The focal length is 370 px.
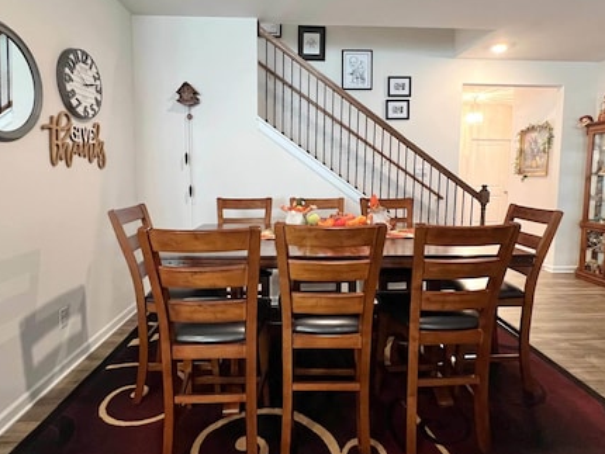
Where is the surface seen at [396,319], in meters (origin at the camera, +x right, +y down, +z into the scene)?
(0.47, 0.45, 1.89)

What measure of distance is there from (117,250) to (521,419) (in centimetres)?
292

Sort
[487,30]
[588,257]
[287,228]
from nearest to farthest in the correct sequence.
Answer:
[287,228], [487,30], [588,257]

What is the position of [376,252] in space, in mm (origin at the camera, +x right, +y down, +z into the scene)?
(281, 90, 1427)

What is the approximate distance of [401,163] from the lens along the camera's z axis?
454 centimetres

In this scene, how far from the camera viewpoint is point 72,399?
212 cm

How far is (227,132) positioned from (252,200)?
2.59 ft

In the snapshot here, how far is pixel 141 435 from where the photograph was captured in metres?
1.86

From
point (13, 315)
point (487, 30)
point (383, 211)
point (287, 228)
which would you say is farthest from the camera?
point (487, 30)

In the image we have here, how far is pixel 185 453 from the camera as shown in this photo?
1.74 m

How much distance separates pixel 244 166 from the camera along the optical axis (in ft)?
11.7

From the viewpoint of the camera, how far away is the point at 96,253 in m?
2.71

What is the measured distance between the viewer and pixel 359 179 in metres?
4.57

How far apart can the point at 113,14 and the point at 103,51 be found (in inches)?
14.8

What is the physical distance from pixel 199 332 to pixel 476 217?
4.64 m

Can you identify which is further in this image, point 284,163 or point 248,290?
point 284,163

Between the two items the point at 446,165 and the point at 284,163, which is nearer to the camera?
the point at 284,163

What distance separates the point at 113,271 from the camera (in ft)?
9.76

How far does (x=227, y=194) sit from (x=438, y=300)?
249cm

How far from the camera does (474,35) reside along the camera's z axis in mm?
3781

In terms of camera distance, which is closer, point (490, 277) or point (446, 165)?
point (490, 277)

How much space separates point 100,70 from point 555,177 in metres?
5.10

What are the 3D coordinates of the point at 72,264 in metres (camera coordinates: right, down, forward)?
(-1.47, 0.23, 2.43)
